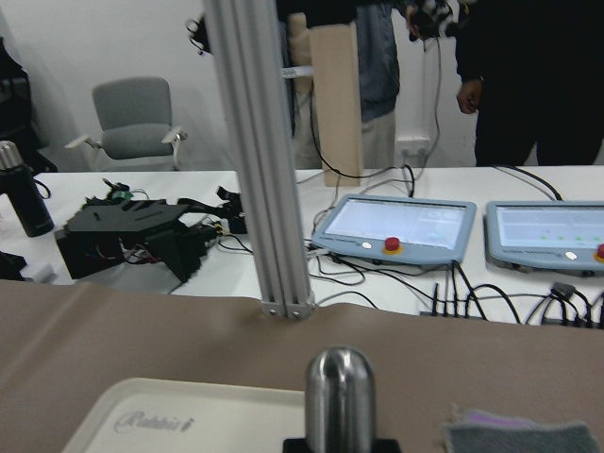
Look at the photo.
spatial distance the surface at [75, 287] to the surface at [218, 304]	263 millimeters.
the surface at [350, 202] depth (from camera)	1003 millimeters.
the surface at [148, 235] z-depth	807 millimeters.
the surface at [454, 329] vs the surface at [339, 71] closest	The surface at [454, 329].
